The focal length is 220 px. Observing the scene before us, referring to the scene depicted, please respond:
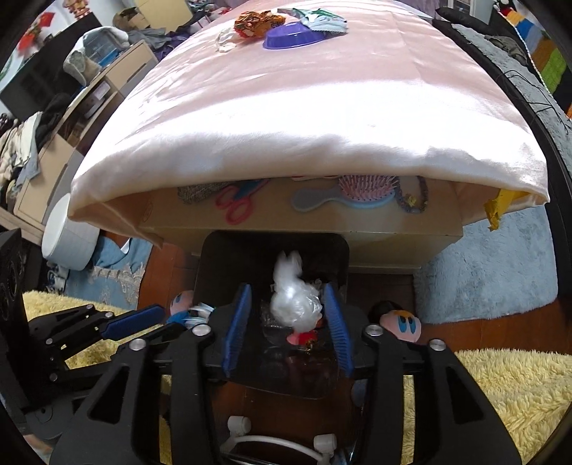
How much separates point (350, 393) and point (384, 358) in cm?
43.1

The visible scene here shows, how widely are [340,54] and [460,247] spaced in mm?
481

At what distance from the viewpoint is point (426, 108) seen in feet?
0.310

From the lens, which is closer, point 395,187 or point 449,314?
point 395,187

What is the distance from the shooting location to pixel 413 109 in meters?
0.097

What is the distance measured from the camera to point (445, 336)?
0.349 metres

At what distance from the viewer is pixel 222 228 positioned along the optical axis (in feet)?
0.953

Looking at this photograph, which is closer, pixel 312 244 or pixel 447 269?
pixel 312 244

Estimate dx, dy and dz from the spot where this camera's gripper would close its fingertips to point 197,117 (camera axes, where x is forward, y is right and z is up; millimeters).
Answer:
(10, -68, 126)

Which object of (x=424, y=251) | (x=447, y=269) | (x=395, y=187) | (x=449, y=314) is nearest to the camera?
(x=395, y=187)

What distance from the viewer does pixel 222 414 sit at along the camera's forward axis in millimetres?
391

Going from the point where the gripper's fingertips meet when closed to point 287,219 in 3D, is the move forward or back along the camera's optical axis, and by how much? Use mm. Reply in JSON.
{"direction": "forward", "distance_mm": 141}

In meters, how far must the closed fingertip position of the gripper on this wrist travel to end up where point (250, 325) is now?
0.354

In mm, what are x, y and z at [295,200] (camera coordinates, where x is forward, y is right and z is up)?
(274, 12, 44)

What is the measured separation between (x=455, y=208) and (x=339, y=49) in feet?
0.753

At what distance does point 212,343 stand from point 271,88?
0.157 metres

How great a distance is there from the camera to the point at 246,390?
0.410 metres

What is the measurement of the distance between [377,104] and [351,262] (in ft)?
1.096

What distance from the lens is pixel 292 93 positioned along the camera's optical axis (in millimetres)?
122

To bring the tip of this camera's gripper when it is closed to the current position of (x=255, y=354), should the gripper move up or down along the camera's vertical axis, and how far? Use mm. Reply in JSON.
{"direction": "down", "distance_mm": 212}

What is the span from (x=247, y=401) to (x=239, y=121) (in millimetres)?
533

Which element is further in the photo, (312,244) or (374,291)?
(374,291)

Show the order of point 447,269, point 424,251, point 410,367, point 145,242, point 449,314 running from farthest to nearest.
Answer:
point 145,242 > point 447,269 > point 449,314 > point 424,251 > point 410,367

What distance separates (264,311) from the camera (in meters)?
0.450

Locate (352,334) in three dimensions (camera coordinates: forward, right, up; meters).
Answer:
(0.077, 0.026, -0.039)

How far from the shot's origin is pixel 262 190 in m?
0.293

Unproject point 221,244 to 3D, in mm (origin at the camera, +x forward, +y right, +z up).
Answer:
(309, -92, -13)
